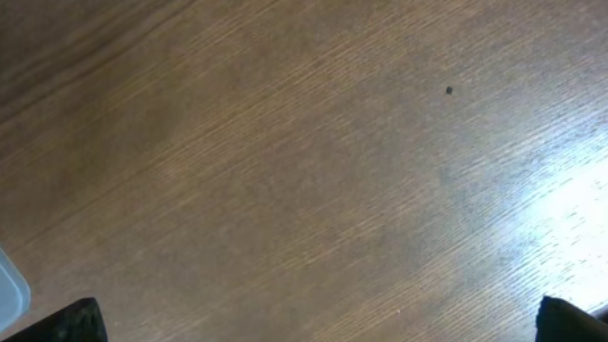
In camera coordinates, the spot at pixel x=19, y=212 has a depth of 29.3 centimetres.
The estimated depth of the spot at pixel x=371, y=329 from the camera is 29.0 centimetres.
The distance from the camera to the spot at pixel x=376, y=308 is 28.9 centimetres.
